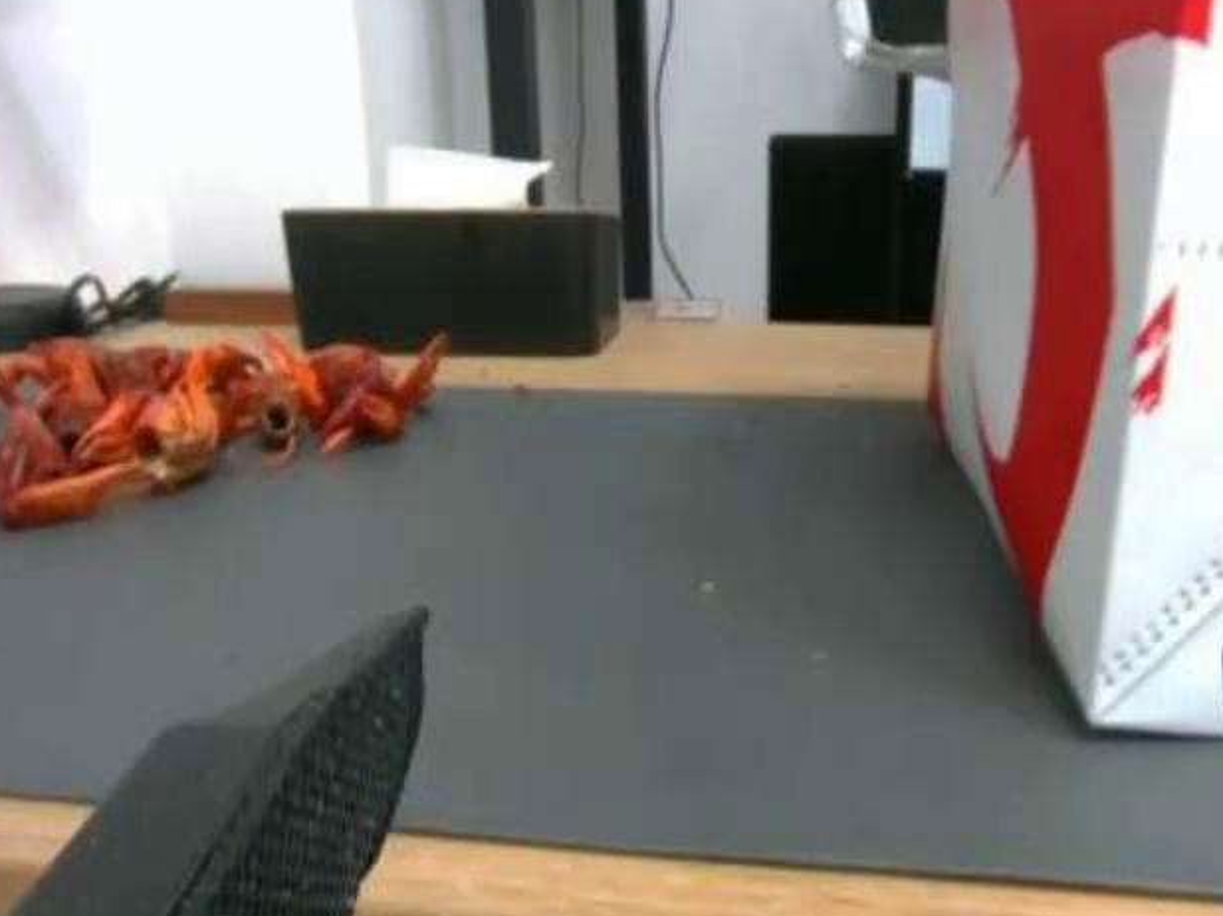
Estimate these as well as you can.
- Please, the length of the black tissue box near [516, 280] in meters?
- 0.241 metres.
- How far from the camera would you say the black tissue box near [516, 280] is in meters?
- 0.696 metres.
